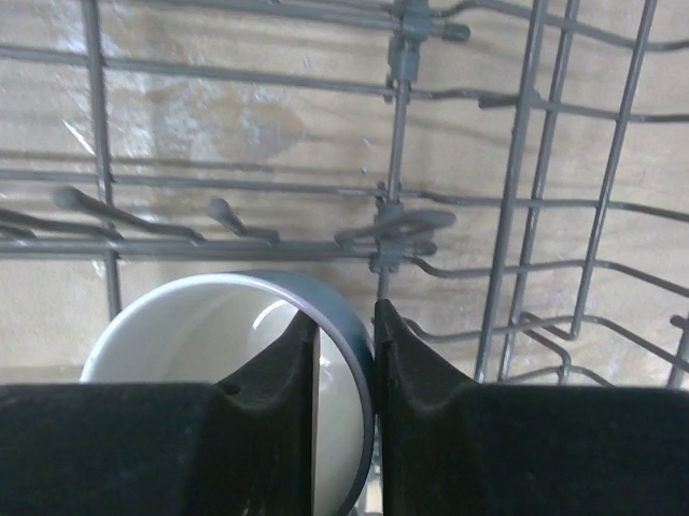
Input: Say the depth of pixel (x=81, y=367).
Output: 202 mm
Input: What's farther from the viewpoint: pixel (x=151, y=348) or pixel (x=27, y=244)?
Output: pixel (x=27, y=244)
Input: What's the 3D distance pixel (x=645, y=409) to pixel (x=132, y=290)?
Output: 207 mm
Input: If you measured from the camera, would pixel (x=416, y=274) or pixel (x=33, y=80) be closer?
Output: pixel (x=33, y=80)
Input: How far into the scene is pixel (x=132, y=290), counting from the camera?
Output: 197 mm
